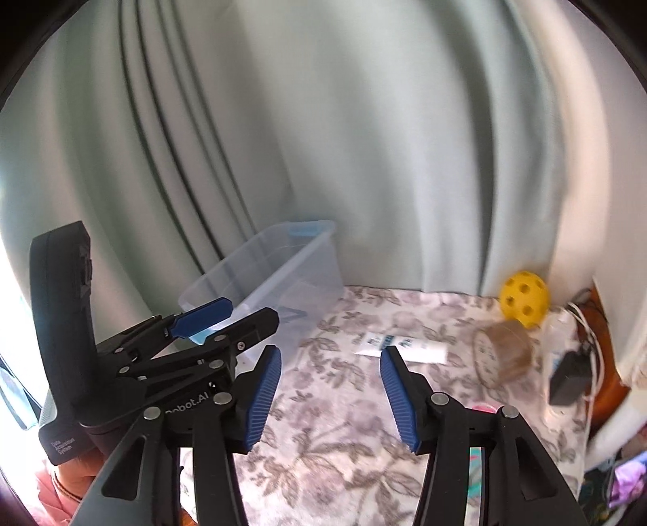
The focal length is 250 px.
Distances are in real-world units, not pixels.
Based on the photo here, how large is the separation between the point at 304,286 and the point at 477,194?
312mm

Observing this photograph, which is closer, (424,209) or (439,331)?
(424,209)

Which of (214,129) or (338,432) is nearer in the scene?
(338,432)

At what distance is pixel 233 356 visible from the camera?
12.5cm

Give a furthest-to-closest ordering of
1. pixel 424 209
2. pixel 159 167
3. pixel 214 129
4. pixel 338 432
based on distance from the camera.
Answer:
pixel 214 129, pixel 159 167, pixel 424 209, pixel 338 432

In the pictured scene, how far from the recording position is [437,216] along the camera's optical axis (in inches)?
12.72

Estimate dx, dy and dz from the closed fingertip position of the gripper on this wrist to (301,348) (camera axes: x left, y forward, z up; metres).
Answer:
(0.049, 0.319, -0.084)

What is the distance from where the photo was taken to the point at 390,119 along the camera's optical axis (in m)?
0.268

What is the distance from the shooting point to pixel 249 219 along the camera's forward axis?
21.46 inches

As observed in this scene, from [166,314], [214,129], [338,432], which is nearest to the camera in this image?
[338,432]

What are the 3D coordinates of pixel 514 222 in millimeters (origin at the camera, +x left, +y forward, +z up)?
(-260, 267, 85)

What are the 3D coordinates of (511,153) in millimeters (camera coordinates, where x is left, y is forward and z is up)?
(-219, 206, 154)

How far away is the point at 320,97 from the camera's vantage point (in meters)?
0.291

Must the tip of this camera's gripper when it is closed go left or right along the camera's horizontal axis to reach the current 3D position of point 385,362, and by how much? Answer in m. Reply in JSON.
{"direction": "right", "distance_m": 0.025}

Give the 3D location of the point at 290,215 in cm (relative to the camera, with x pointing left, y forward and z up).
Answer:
(8.1, 53.4, 15.2)

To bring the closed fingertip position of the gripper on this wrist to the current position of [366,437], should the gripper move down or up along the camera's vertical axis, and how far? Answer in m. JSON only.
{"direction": "down", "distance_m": 0.161}

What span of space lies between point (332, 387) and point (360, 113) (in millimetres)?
401

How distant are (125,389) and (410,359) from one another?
34.7cm

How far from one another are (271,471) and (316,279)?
33.2cm

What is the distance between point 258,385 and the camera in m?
0.085

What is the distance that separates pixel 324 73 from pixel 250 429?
0.393 metres

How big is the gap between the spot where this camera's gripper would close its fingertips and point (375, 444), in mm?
219

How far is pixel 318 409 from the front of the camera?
33.1 cm

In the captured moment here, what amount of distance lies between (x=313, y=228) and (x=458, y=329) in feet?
1.119

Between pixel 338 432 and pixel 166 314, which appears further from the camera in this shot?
pixel 166 314

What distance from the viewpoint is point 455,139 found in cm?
23.5

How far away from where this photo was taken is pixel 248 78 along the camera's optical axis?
312mm
